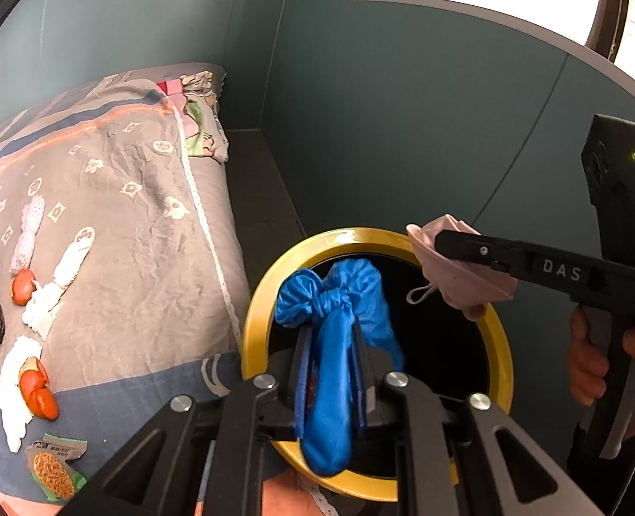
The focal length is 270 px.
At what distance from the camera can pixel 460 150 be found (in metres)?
0.369

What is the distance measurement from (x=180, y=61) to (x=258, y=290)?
1.560 meters

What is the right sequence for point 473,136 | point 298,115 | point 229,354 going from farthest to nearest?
point 298,115 > point 473,136 > point 229,354

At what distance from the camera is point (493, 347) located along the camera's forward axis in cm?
24.0

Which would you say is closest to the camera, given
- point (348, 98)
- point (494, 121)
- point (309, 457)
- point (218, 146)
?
point (309, 457)

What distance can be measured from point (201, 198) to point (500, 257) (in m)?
0.397

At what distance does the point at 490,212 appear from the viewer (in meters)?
0.339

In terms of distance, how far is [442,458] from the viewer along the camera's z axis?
0.043 meters

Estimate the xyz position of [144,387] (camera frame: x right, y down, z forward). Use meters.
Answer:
(-0.164, 0.120, 0.195)

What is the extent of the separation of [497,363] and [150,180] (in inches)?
20.97

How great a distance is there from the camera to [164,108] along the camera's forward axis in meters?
0.519

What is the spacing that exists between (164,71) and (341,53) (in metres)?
0.898

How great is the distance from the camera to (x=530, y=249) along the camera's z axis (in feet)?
0.327

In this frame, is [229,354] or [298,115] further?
[298,115]

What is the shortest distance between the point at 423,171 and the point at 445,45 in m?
0.253

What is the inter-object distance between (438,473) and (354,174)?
2.296ft

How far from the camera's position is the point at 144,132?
416 mm

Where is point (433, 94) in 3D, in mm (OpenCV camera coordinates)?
(204, -295, 389)

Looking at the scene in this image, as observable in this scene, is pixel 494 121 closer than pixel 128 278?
No

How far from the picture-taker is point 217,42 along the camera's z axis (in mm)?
1053

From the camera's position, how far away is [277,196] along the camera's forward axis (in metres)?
1.172

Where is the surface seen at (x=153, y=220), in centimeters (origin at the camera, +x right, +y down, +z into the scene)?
(-22.8, -5.2, 32.5)

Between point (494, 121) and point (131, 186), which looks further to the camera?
point (131, 186)
